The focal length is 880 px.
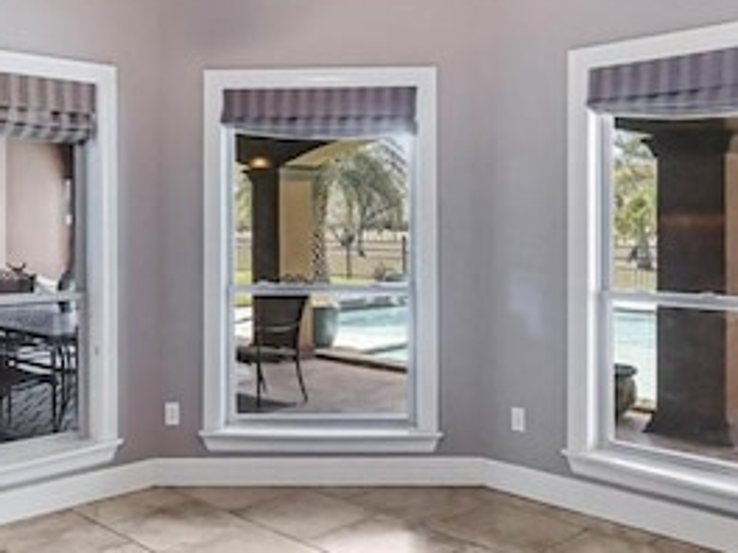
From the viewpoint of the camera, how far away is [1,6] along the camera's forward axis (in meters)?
3.98

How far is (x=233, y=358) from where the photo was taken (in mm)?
4715

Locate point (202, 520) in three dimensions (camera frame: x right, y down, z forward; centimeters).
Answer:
(-79, 114, 414)

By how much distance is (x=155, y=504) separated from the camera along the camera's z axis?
4376 millimetres

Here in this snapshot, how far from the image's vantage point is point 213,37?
14.9 ft

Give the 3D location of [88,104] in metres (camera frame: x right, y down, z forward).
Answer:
(-1.41, -0.86, 4.30)

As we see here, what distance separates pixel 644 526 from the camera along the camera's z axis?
4.12 metres

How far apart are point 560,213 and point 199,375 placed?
2040 millimetres

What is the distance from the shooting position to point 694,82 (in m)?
3.85

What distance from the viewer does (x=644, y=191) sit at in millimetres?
4227

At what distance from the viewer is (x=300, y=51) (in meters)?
4.52

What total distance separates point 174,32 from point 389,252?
163 cm

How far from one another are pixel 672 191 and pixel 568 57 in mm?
798

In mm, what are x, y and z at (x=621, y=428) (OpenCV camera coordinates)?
(1209, 729, 4363)

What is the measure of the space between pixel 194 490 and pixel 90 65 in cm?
224

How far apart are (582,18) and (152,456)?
3.11 m

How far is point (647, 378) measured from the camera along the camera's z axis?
430cm

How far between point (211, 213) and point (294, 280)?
58 cm
